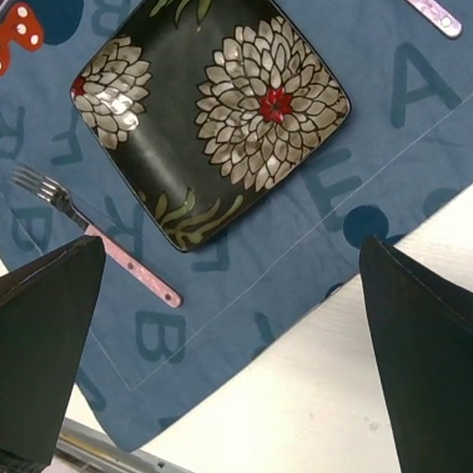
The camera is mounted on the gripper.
- fingertip-to-black patterned plate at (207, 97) lateral offset: 3 cm to the left
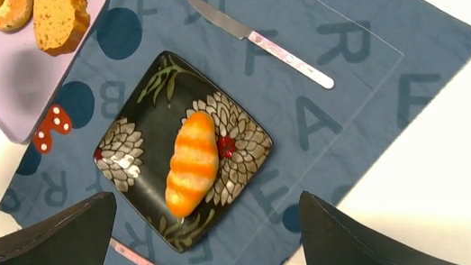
- fingertip-to-black patterned plate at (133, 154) lateral offset: 11 cm to the left
